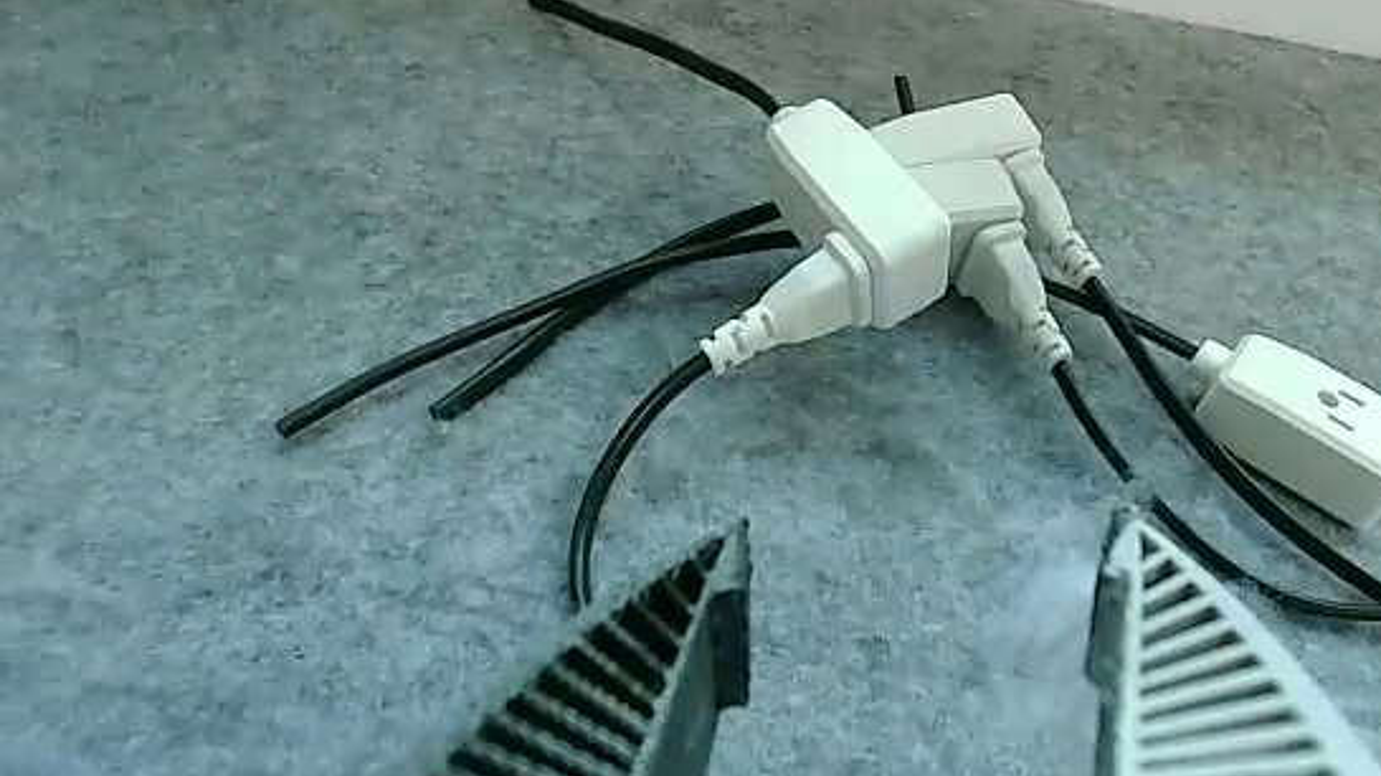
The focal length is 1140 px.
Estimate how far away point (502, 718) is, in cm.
9.6
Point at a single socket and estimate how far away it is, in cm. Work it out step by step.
Pixel: (1308, 424)
Edges: (1267, 478), (1329, 367)
Apparent span = √((1329 - 1267)² + (478 - 367)²) = 127 px
True span ≈ 3.1 cm
Depth = focal length · true span / apparent span = 1140 · 3.1 / 127 = 27.8 cm
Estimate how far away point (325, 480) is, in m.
0.220
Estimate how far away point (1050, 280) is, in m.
0.302
